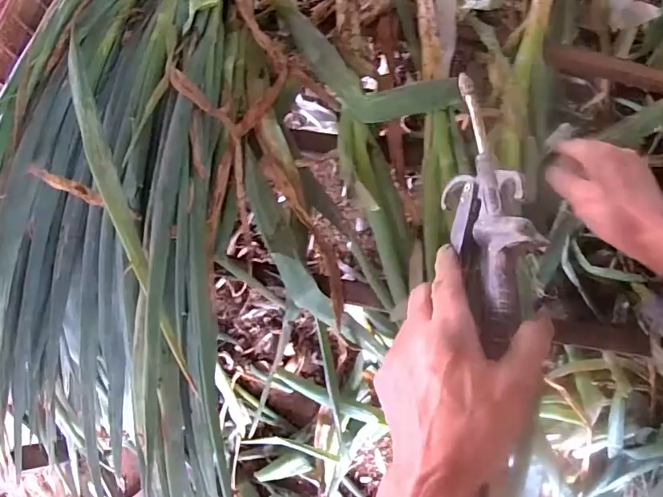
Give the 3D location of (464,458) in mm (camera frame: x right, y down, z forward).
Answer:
(67, 114, 244)

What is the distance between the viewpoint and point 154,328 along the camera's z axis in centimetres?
42.6

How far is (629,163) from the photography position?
340 millimetres

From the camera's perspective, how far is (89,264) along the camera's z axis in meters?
0.508

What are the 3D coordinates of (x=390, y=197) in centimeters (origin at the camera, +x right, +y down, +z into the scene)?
(6.4, -5.5, 53.6)

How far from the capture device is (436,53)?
545mm

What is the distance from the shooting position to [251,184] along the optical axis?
1.822ft

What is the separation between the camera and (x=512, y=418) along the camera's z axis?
0.250 m

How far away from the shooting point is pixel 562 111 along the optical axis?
77.9 cm

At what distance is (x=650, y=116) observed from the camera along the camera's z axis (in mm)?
506

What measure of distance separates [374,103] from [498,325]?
12.46 inches

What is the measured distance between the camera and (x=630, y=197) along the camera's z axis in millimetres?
327

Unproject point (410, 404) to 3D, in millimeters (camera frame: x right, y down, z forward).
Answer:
(43, 90, 273)
